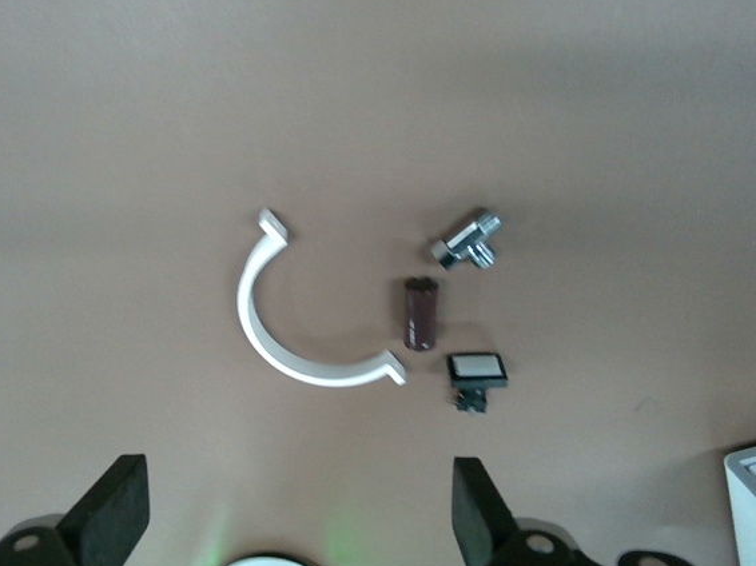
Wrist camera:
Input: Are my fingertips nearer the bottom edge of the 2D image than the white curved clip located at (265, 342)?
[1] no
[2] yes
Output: 2
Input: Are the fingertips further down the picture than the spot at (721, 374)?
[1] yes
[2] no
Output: 1
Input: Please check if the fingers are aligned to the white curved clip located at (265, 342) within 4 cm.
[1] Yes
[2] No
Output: 2
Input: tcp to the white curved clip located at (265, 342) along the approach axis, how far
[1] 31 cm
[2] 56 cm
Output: 1
